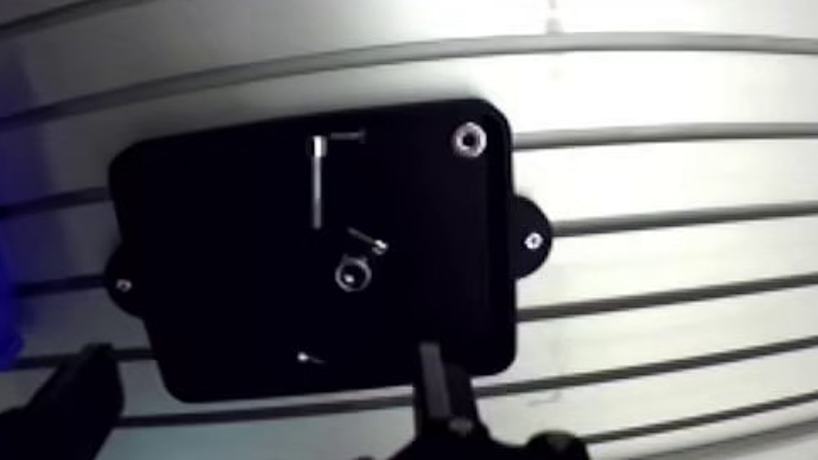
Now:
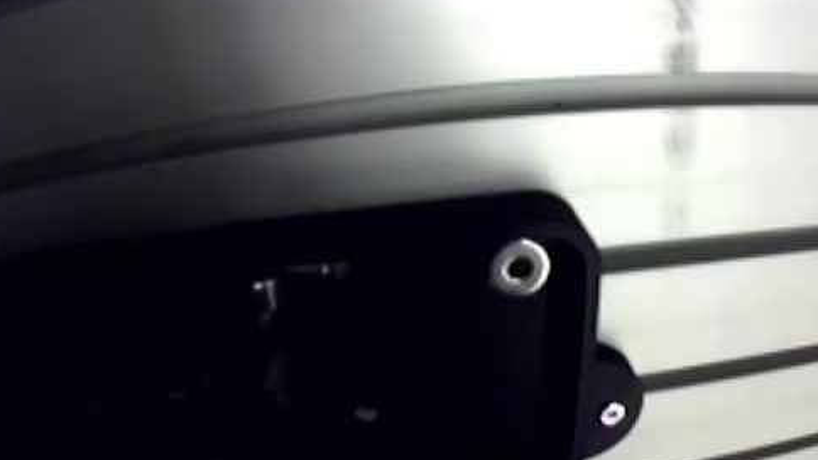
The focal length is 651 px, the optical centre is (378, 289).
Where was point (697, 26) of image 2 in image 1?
[561, 7]
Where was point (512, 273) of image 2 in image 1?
[464, 143]
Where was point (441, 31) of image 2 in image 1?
[424, 12]
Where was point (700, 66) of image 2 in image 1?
[566, 30]
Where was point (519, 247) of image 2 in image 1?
[467, 127]
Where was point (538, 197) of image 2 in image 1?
[476, 101]
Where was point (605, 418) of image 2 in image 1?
[528, 243]
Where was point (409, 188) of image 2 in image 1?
[407, 96]
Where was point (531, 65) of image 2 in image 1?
[470, 30]
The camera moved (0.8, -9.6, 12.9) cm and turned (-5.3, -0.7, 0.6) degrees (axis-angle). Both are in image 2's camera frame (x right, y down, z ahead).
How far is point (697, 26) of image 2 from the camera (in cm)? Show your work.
Same point in image 1: (561, 7)
Lens distortion: too large to triangulate
Estimated depth ≈ 14.3 cm
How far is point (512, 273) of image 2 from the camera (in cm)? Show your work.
Same point in image 1: (464, 143)
Lens distortion: small
With the camera's turn undone = (464, 143) rotated by (5.3, 0.7, -0.6) degrees = (473, 77)
Disparity in y = 77 − 273 = -196 px
Pixels from centre = 77 − 289 = -212 px
Depth = (focal length × move down − pixels from centre × move ahead) ÷ disparity = (651 × (-9.6) − (-212) × 12.9) ÷ (-196) = (-6249.6 − (-2734.8)) ÷ (-196) = -3514.8 ÷ (-196) = 17.9 cm
